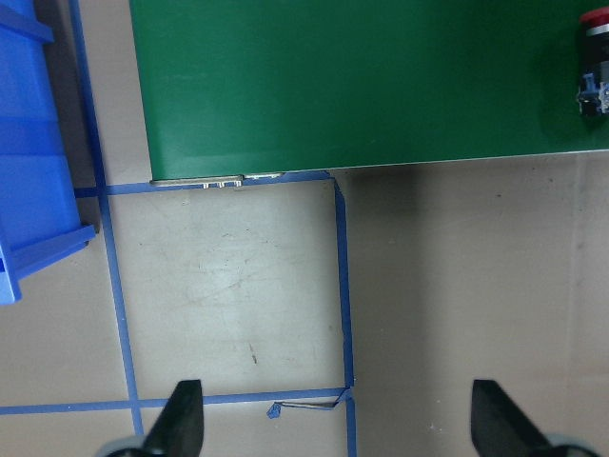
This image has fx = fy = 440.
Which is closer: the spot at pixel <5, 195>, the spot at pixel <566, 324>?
The spot at pixel <5, 195> is closer to the camera.
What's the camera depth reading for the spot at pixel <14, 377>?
Looks like 481 millimetres.
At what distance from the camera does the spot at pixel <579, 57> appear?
351 millimetres.
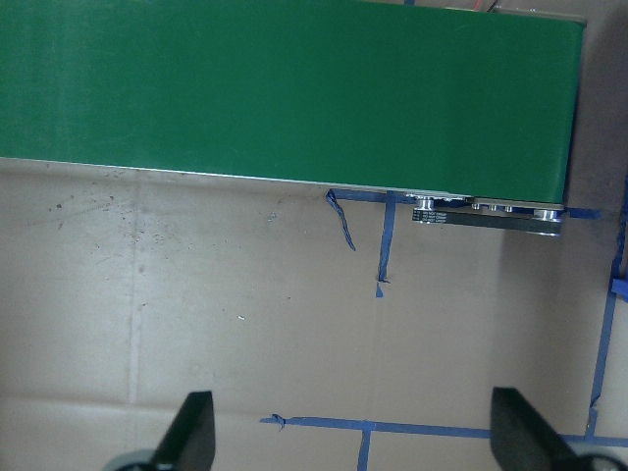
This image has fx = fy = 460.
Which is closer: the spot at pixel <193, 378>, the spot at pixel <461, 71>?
The spot at pixel <461, 71> is closer to the camera.
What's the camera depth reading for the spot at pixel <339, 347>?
Looks like 470 millimetres.
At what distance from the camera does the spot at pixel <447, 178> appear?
382 millimetres.
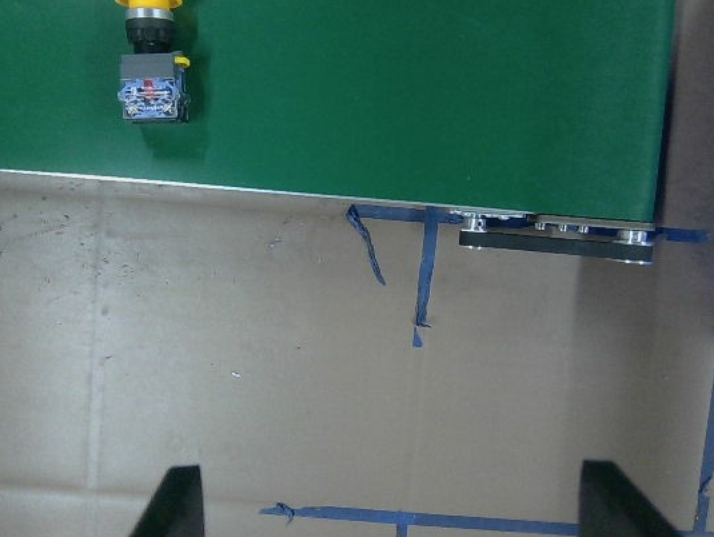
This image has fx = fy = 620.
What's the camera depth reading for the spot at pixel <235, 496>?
Looks like 490 millimetres.
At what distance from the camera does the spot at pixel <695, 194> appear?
478 millimetres.
